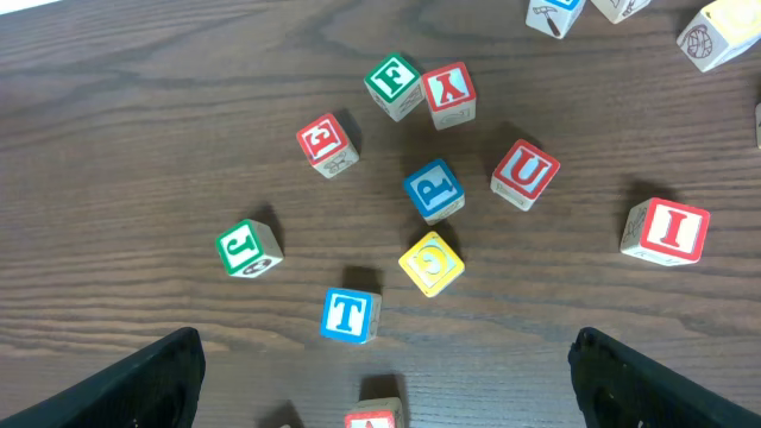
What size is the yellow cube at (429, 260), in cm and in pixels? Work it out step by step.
True span ≈ 3.1 cm
Edges: (415, 244), (449, 284)
Span in pixels = √((449 - 415)² + (284 - 244)²) = 52 px
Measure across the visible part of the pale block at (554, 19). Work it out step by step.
True span ≈ 3.3 cm
Edges: (527, 19), (576, 19)
Span in pixels = 576 - 527 = 49 px
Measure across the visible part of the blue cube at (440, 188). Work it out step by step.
True span ≈ 3.0 cm
Edges: (415, 205), (456, 178)
Span in pixels = √((456 - 415)² + (205 - 178)²) = 49 px
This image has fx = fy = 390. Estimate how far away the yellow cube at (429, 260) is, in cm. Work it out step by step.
Depth = focal length × true span / span in pixels = 390 × 3.1 / 52 = 23.2 cm
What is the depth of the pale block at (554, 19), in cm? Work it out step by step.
Depth = focal length × true span / span in pixels = 390 × 3.3 / 49 = 26.3 cm
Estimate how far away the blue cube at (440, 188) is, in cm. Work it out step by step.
Depth = focal length × true span / span in pixels = 390 × 3.0 / 49 = 23.9 cm
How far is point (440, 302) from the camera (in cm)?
25.9
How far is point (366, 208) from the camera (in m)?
0.28
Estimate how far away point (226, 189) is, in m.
0.31
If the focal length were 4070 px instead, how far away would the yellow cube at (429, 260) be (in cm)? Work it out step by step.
Depth = focal length × true span / span in pixels = 4070 × 3.1 / 52 = 242.6 cm
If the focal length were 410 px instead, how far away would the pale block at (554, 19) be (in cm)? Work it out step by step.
Depth = focal length × true span / span in pixels = 410 × 3.3 / 49 = 27.6 cm
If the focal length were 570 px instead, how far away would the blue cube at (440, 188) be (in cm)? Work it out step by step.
Depth = focal length × true span / span in pixels = 570 × 3.0 / 49 = 34.9 cm
